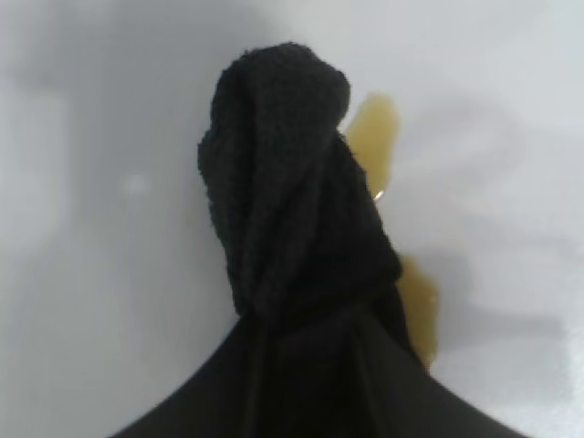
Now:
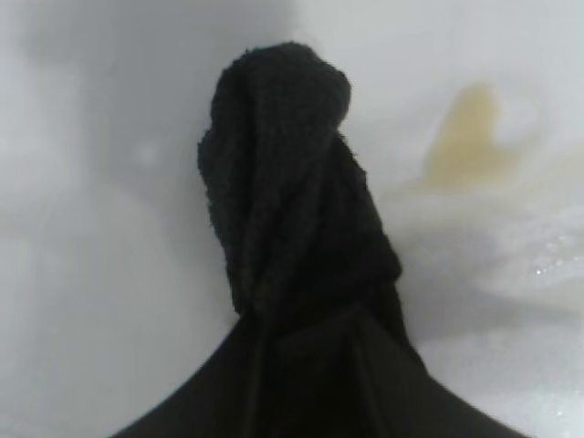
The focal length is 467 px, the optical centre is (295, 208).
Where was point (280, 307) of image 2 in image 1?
moved
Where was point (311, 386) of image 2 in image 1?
moved
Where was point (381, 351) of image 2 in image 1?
on the gripper
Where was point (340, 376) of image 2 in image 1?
on the gripper
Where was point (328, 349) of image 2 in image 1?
moved
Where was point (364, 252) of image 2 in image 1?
moved
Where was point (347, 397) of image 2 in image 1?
on the gripper
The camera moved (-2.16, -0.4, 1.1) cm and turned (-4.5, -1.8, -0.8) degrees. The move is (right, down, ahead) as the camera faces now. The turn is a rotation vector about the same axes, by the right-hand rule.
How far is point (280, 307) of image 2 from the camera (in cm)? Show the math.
In image 1: it moved, so can't triangulate
Depth ≈ 10.0 cm
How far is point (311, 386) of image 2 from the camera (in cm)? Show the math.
In image 1: it moved, so can't triangulate
Depth ≈ 10.3 cm
